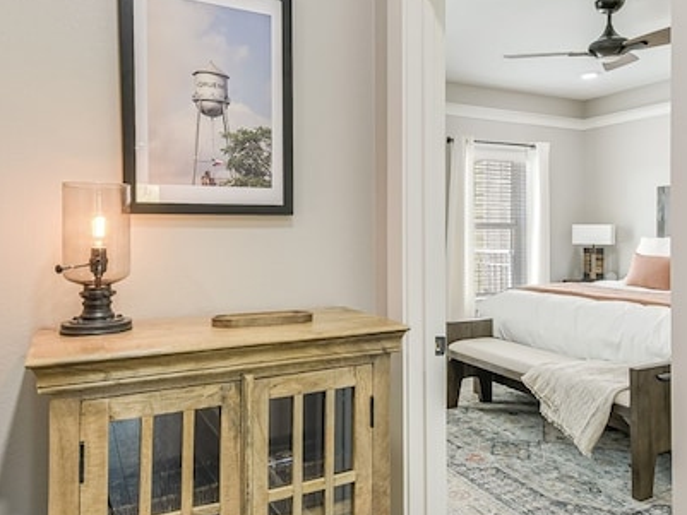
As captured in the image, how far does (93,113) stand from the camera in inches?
57.6

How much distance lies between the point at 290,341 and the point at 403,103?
0.77 m

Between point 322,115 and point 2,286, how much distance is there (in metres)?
0.96

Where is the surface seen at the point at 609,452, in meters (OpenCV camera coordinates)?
(1.54, 1.13, 3.22)

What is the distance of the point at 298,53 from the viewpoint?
1690mm

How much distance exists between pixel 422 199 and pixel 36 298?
1027 millimetres

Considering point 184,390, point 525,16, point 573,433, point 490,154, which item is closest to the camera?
point 184,390

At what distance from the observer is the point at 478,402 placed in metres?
4.22

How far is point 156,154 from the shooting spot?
1.52 meters

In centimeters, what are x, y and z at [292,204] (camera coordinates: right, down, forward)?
(-15, -16, 167)

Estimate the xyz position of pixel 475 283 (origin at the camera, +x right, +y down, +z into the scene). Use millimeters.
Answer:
(1391, 264, 5842)

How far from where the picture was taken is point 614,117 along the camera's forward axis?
19.3ft

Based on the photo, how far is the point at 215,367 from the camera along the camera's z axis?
4.03ft

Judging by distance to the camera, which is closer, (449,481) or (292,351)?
(292,351)

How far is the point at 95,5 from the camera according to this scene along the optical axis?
1.45 meters

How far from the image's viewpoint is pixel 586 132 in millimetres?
6263

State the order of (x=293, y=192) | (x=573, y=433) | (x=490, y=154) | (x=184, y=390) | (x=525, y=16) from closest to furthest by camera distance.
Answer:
(x=184, y=390)
(x=293, y=192)
(x=573, y=433)
(x=525, y=16)
(x=490, y=154)

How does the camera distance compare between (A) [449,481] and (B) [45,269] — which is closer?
(B) [45,269]

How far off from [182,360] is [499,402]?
11.4ft

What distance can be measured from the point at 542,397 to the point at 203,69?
2.54 m

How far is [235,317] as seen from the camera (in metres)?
1.41

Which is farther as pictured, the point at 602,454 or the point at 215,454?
the point at 602,454

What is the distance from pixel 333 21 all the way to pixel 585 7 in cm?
260
